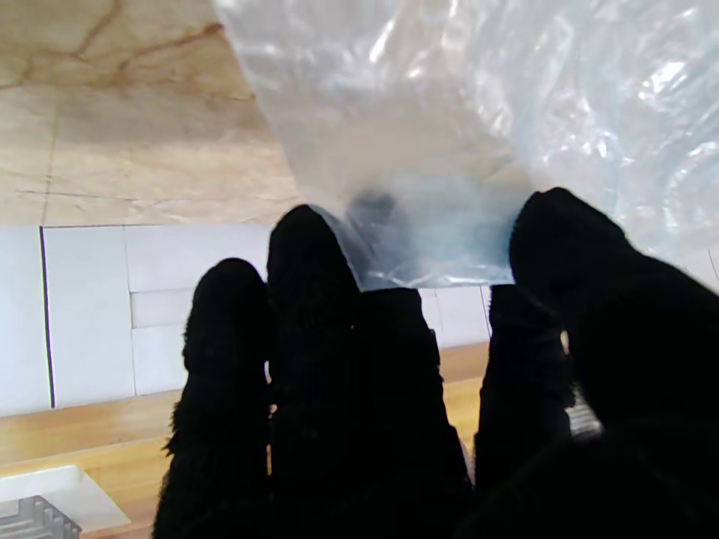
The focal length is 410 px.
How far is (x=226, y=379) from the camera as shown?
9.6 centimetres

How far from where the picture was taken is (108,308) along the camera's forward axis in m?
0.315

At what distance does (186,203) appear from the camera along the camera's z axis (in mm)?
275

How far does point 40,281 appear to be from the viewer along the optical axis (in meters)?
0.305

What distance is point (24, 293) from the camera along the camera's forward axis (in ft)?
0.992

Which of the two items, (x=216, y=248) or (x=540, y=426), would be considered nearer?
(x=540, y=426)

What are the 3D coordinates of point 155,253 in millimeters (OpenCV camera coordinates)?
(-153, -12, 325)

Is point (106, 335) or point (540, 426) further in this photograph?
point (106, 335)

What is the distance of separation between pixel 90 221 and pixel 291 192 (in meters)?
0.146

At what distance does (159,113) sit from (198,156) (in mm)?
40

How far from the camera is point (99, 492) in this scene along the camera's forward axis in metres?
0.300

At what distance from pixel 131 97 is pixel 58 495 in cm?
28.3

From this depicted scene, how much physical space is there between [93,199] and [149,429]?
16.9 cm

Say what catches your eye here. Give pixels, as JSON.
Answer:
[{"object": "bubble film", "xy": [517, 113]}]

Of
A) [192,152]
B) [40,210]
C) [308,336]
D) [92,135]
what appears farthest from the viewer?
[40,210]

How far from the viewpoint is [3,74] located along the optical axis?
0.143m

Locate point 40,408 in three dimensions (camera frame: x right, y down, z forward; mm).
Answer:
(-219, 96, 300)

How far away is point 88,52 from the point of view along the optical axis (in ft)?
0.445
